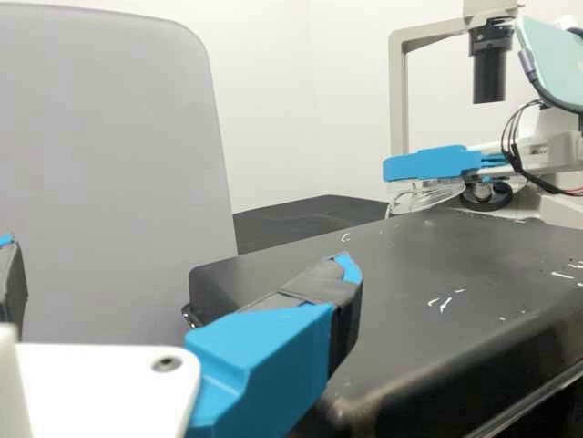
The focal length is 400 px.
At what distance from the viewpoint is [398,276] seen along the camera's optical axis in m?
0.324

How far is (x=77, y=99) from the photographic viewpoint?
1.147 feet

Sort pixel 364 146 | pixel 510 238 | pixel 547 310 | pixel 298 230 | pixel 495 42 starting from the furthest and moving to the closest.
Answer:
pixel 364 146
pixel 298 230
pixel 495 42
pixel 510 238
pixel 547 310

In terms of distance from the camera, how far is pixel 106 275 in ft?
1.237

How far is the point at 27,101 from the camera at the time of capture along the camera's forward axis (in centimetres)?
33.0

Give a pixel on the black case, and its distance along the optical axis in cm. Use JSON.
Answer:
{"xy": [437, 265], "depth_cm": 33.6}

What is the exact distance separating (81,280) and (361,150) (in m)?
1.136

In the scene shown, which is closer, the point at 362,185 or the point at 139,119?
the point at 139,119

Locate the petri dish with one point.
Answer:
[421, 192]

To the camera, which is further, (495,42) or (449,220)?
(495,42)

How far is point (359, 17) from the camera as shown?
1.272 meters

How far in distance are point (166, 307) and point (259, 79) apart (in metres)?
1.093

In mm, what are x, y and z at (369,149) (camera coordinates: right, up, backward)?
(265, 237, -1353)

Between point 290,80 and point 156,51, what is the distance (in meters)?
1.089

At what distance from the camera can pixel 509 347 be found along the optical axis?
0.234m

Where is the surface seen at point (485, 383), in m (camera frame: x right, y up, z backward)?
(0.107, -0.089, -0.226)

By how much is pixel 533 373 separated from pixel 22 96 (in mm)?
411

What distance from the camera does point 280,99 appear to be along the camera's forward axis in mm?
1403

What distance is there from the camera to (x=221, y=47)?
4.184ft
